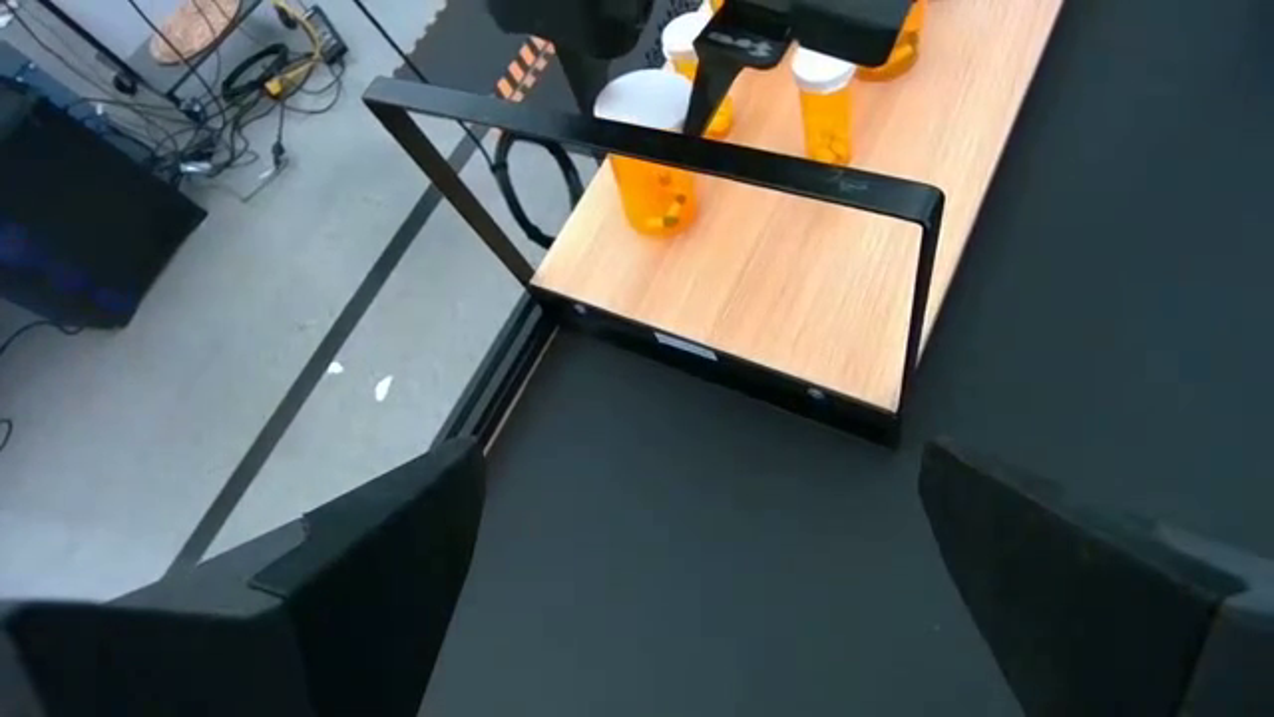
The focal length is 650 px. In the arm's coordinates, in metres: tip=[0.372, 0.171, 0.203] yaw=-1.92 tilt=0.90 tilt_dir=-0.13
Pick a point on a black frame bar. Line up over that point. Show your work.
Black frame bar: pixel (896, 198)
Where the gripper would land: (794, 634)
Error right in the picture ≈ 0.046 m
Error up in the picture ≈ 0.071 m
Picture right, in the arm's axes = (cos(yaw), sin(yaw)) = (cos(-1.92), sin(-1.92)) = (-0.342, -0.940)
Picture up, in the arm's axes = (-sin(yaw), cos(yaw)) = (0.940, -0.342)
Move = error right × picture right + error up × picture up = 0.046 × (-0.342, -0.940) + 0.071 × (0.940, -0.342) = (0.051, -0.068) m
Target = tip + move = (0.372, 0.171) + (0.051, -0.068) = (0.423, 0.103) m
Length of the move = √(0.051² + (-0.068)²) = 0.085 m
Lined up to begin with (within 0.02 m)? 0.085 ≥ 0.02, so no
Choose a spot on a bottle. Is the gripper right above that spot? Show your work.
Bottle: pixel (821, 126)
Where the gripper would land: (794, 634)
Error right in the picture ≈ 0.043 m
Error up in the picture ≈ 0.205 m
Picture right, in the arm's axes = (cos(yaw), sin(yaw)) = (cos(-1.92), sin(-1.92)) = (-0.342, -0.940)
Picture up, in the arm's axes = (-sin(yaw), cos(yaw)) = (0.940, -0.342)
Move = error right × picture right + error up × picture up = 0.043 × (-0.342, -0.940) + 0.205 × (0.940, -0.342) = (0.178, -0.111) m
Target = tip + move = (0.372, 0.171) + (0.178, -0.111) = (0.550, 0.060) m
Length of the move = √(0.178² + (-0.111)²) = 0.210 m
Lined up (within 0.02 m)? 0.210 ≥ 0.02, so no
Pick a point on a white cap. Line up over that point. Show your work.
White cap: pixel (643, 100)
Where the gripper would land: (794, 634)
Error right in the picture ≈ -0.031 m
Error up in the picture ≈ 0.198 m
Picture right, in the arm's axes = (cos(yaw), sin(yaw)) = (cos(-1.92), sin(-1.92)) = (-0.342, -0.940)
Picture up, in the arm's axes = (-sin(yaw), cos(yaw)) = (0.940, -0.342)
Move = error right × picture right + error up × picture up = -0.031 × (-0.342, -0.940) + 0.198 × (0.940, -0.342) = (0.197, -0.039) m
Target = tip + move = (0.372, 0.171) + (0.197, -0.039) = (0.569, 0.132) m
Length of the move = √(0.197² + (-0.039)²) = 0.201 m
Lined up to begin with (within 0.02 m)? 0.201 ≥ 0.02, so no
